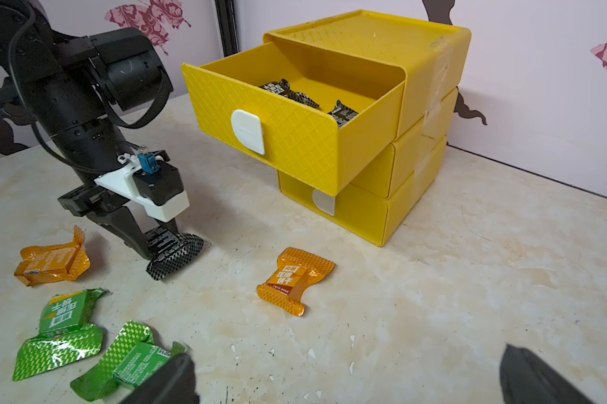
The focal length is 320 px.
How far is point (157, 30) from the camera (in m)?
0.747
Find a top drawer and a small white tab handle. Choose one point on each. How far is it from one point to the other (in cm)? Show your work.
Top drawer: at (322, 152), depth ≈ 24.9 cm
Small white tab handle: at (246, 123), depth ≈ 27.2 cm
Offset in the image plane ≈ 7.1 cm
Depth offset = 27.2 - 24.9 = 2.3 cm
Straight-line distance = sqrt(offset in the image plane^2 + depth offset^2) = sqrt(7.1^2 + 2.3^2) = 7.5 cm
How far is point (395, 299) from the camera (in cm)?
36.9
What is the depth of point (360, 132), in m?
0.258
